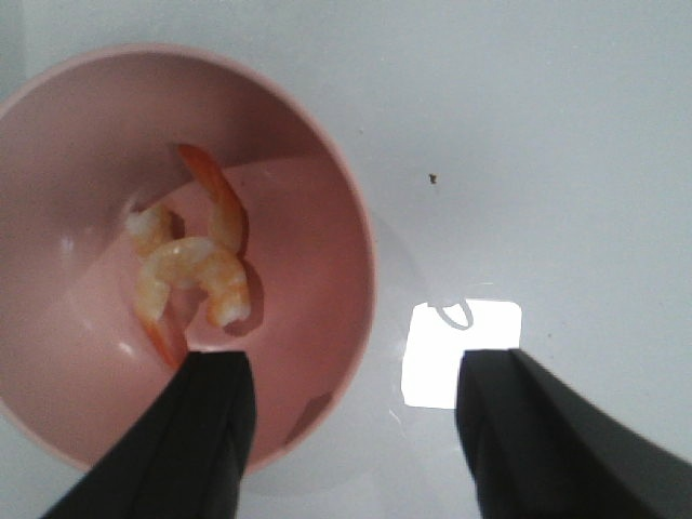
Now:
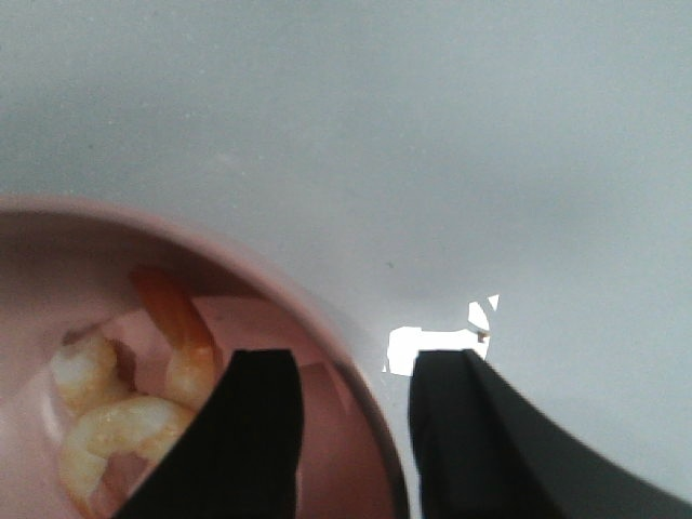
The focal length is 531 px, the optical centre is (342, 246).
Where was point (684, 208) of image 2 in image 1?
[570, 77]
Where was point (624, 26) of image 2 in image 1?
out of view
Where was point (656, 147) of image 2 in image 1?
[541, 35]
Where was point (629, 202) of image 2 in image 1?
[529, 78]
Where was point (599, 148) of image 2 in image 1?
[501, 41]
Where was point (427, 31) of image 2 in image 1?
out of view
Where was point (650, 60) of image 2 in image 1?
out of view
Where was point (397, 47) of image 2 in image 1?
out of view
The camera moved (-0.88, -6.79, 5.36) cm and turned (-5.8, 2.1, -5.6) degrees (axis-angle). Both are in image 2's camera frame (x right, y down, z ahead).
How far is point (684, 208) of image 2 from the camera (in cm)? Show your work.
Match in image 1: (570, 77)
Lens distortion: small
With the camera's turn undone = (570, 77) rotated by (5.8, -2.1, 5.6) degrees = (573, 42)
Shift in y = 42 - 208 = -166 px
Pixels from centre = 42 - 246 = -204 px
Depth = (focal length * move down - pixels from centre * move ahead) / shift = (531 * (-6.79) - (-204) * 5.36) / (-166) = (-3605.49 - (-1093.44)) / (-166) = -2512.05 / (-166) = 15.1 cm
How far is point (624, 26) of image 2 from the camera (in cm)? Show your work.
Match in image 1: out of view, so can't triangulate
Depth: about 14.3 cm
